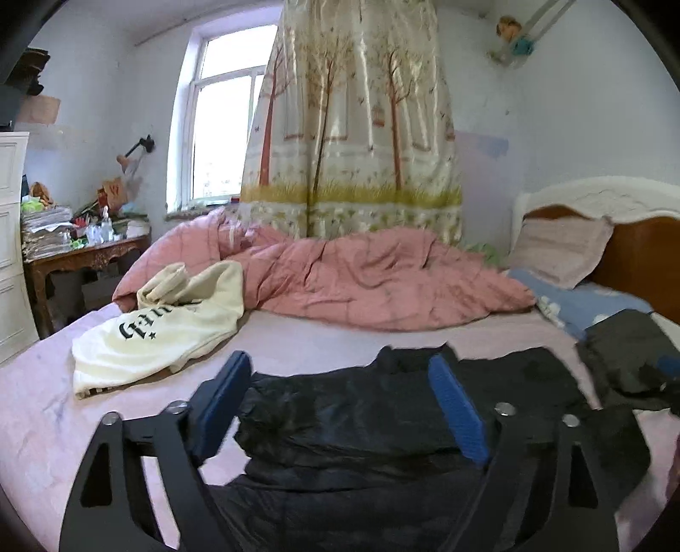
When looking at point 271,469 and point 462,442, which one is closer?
point 462,442

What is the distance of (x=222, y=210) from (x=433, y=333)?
0.800 meters

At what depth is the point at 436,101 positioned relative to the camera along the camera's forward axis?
3.636 ft

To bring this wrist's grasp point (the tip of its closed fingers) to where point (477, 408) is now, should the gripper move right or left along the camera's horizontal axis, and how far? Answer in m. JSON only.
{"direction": "right", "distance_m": 0.046}

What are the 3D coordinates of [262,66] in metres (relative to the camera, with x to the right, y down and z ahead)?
(-0.493, -1.483, 1.252)

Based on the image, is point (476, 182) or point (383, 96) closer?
point (383, 96)

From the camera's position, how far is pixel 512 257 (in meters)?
1.060

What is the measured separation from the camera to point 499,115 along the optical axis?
1.151 metres

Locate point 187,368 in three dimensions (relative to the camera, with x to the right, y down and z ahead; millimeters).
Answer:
(-290, 164, 435)

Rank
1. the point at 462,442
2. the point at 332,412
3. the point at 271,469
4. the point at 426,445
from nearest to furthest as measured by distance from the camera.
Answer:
the point at 462,442 < the point at 271,469 < the point at 426,445 < the point at 332,412

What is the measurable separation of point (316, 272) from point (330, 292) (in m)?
0.086

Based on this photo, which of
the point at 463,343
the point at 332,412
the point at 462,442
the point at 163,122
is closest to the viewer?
the point at 462,442

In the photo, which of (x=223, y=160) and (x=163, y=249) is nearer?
(x=163, y=249)

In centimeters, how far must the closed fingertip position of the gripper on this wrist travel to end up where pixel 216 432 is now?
7.4

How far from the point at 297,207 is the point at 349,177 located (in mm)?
295

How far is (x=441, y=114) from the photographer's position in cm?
113.5

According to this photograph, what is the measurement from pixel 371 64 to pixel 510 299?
1.276 metres

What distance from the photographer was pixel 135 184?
1.325m

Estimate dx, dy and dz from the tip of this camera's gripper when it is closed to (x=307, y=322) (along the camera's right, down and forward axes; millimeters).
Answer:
(-73, 63, 552)

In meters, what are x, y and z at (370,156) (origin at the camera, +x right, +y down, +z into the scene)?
(0.166, -0.618, 1.135)

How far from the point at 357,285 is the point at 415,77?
130.2 cm

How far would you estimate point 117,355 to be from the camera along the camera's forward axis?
0.368m

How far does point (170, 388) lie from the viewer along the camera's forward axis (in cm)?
36.7

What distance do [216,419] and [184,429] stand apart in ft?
0.040

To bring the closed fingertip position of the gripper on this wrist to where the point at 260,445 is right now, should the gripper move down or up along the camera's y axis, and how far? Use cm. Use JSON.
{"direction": "down", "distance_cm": 13.5}

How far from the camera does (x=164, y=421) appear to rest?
0.060 m

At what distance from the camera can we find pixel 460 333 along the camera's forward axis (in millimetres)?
589
